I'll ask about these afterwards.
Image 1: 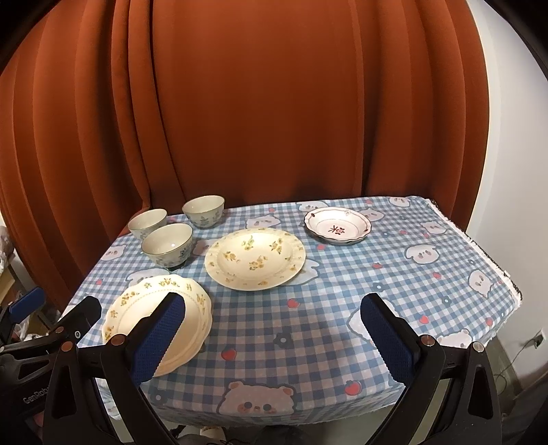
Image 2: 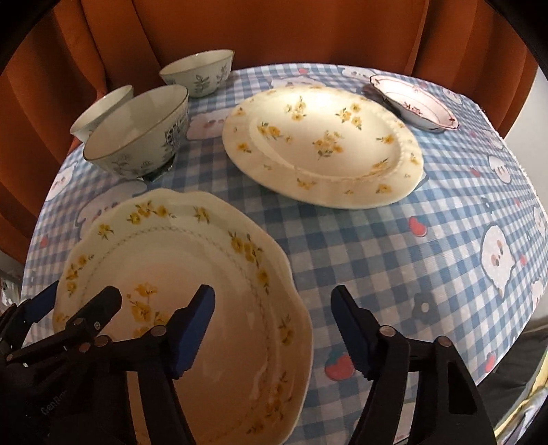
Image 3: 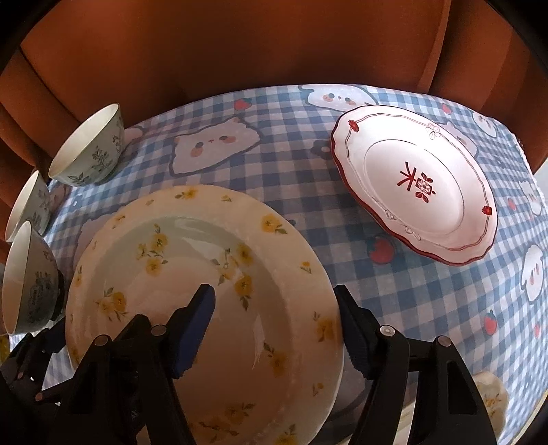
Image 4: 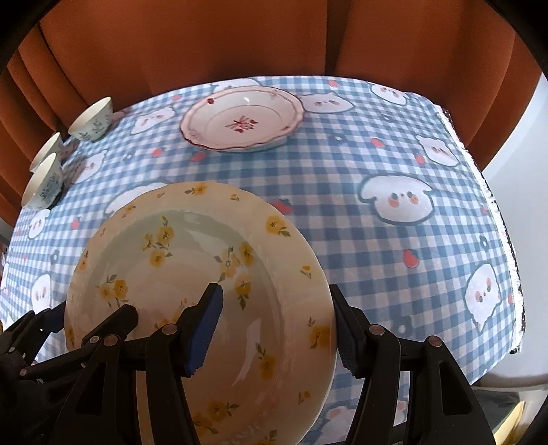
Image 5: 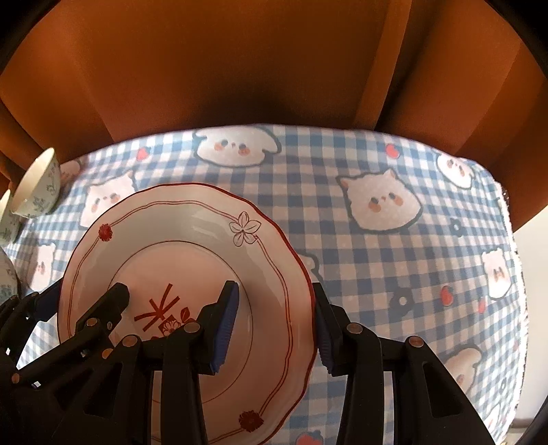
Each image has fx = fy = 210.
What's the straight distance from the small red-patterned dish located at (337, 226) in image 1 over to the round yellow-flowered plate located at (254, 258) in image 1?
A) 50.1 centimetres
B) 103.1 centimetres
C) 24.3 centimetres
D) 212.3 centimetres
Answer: C)
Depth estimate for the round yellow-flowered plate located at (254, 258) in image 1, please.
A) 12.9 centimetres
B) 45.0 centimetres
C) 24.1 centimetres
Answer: B)
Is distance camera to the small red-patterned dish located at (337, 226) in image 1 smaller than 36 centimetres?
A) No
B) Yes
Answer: A)
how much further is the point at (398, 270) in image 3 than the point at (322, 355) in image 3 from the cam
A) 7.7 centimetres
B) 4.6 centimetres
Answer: B)
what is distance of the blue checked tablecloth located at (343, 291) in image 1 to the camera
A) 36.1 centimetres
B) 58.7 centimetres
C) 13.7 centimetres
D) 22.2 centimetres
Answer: A)
